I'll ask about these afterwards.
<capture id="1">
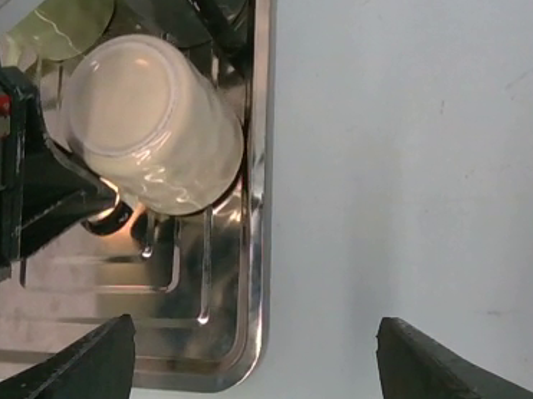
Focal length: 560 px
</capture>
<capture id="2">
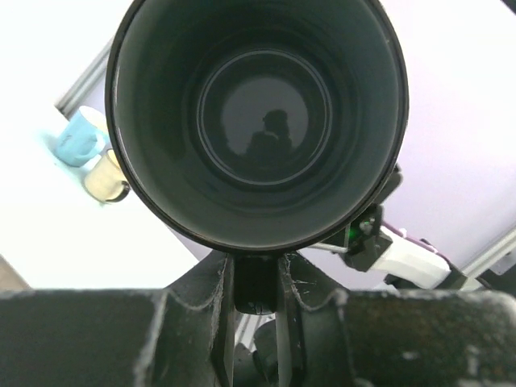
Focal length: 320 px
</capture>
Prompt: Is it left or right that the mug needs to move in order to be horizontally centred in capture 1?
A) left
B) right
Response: B) right

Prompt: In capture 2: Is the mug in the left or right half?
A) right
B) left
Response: B) left

